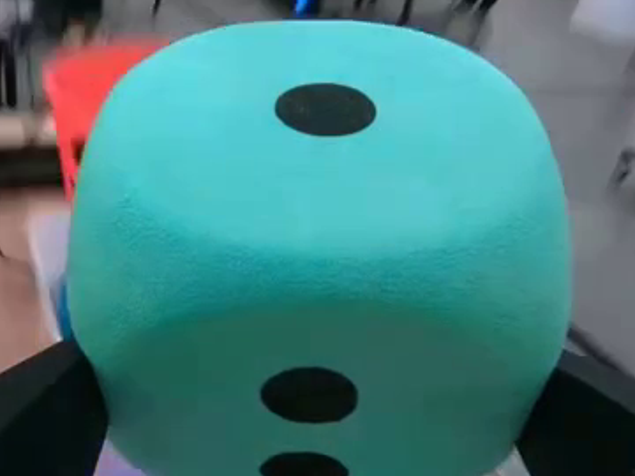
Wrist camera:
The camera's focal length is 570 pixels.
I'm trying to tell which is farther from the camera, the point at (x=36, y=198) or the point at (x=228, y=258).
The point at (x=36, y=198).
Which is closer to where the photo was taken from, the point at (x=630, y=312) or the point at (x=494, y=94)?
The point at (x=494, y=94).
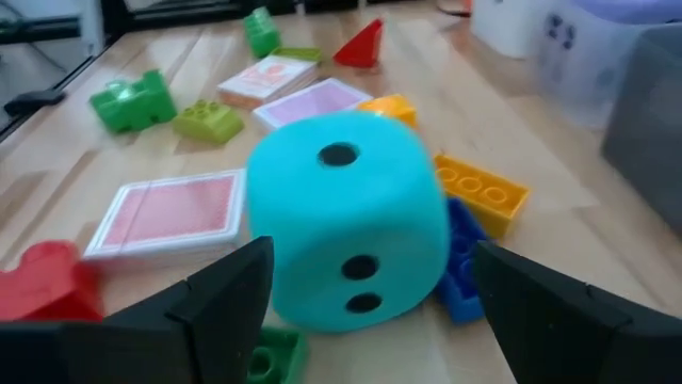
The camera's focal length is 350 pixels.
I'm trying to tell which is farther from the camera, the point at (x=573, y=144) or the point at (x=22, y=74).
The point at (x=22, y=74).
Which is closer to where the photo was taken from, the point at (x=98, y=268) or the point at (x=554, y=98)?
The point at (x=98, y=268).
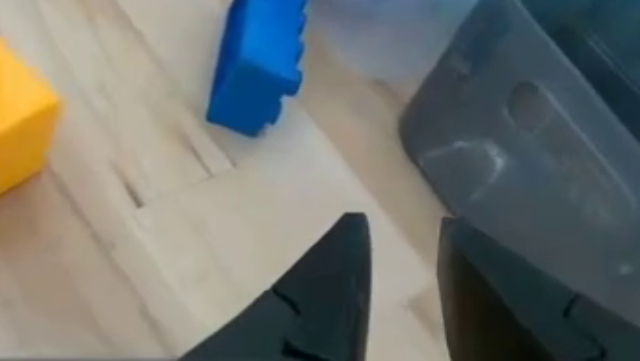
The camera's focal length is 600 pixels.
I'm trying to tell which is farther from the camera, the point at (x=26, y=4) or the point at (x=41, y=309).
The point at (x=26, y=4).
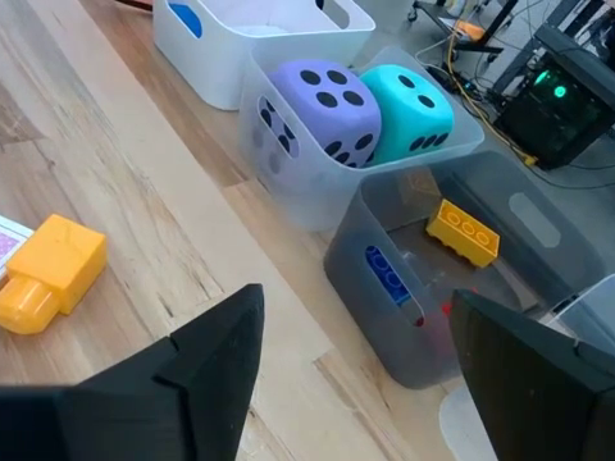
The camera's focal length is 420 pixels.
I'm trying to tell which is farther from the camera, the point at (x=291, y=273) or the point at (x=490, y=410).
The point at (x=291, y=273).
